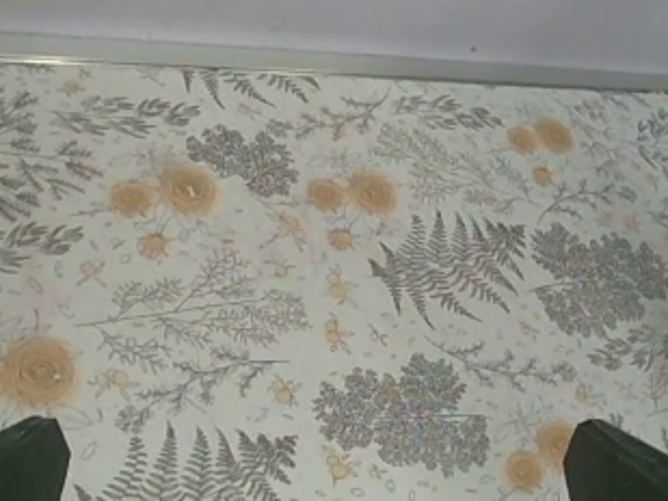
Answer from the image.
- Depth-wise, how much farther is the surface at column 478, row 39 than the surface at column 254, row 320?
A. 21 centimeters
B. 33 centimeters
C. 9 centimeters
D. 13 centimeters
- A
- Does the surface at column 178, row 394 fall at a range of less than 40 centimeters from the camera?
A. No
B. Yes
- A
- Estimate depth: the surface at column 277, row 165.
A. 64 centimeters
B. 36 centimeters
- A
